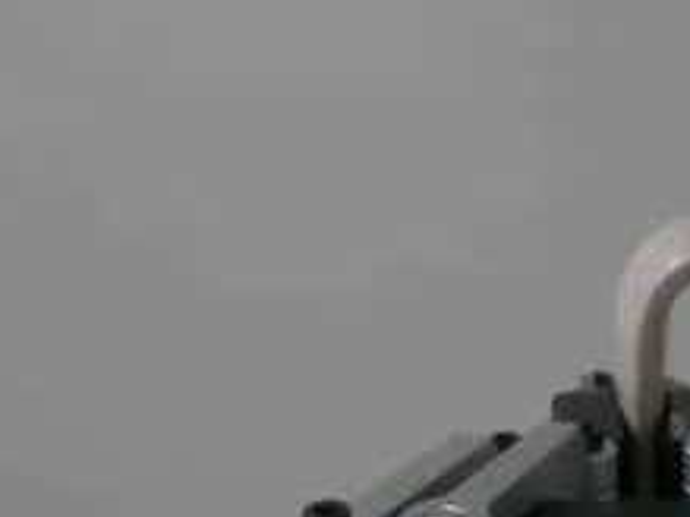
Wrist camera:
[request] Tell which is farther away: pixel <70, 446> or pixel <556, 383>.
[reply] Pixel <70, 446>.
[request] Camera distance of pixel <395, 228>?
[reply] About 62.2 centimetres.
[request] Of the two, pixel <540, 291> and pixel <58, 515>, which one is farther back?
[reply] Pixel <58, 515>.
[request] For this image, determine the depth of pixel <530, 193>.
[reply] About 58.3 centimetres.
